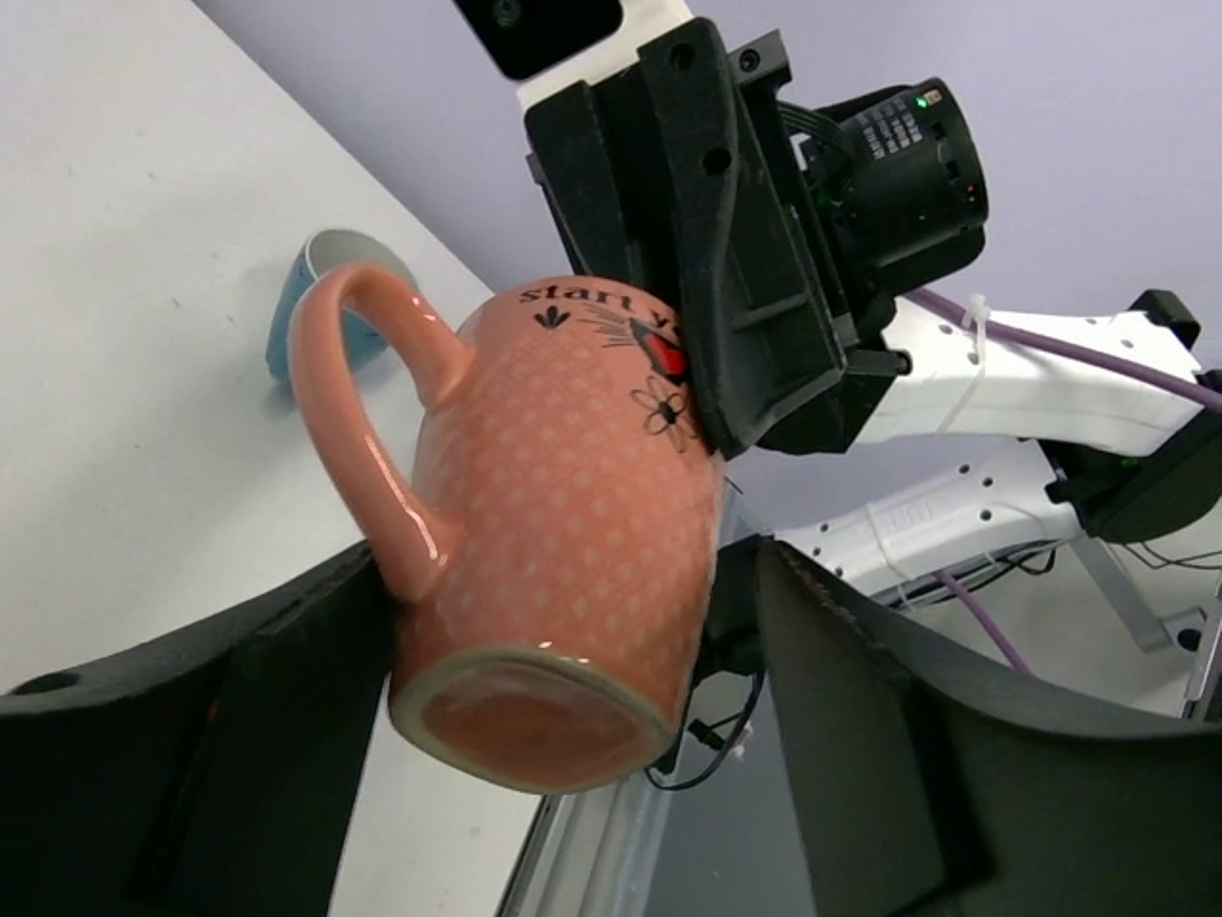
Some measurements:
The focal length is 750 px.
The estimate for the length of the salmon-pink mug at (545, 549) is 9.5 cm.
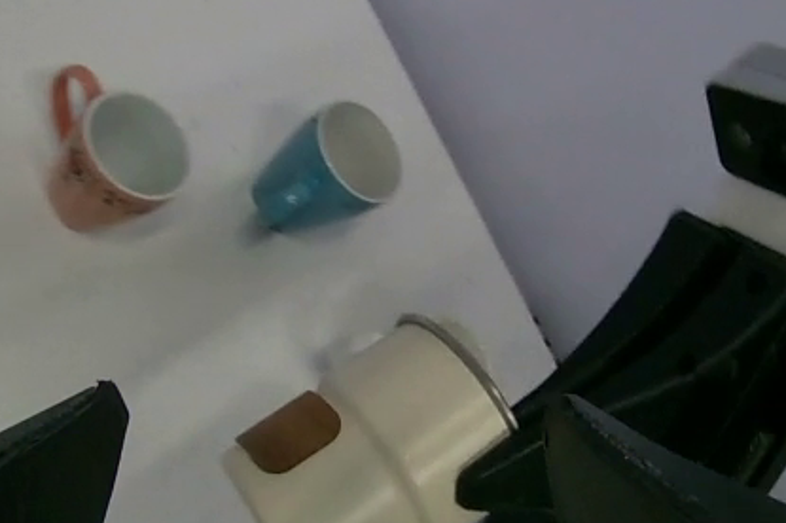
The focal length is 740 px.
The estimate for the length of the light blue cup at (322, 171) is 11.5 cm.
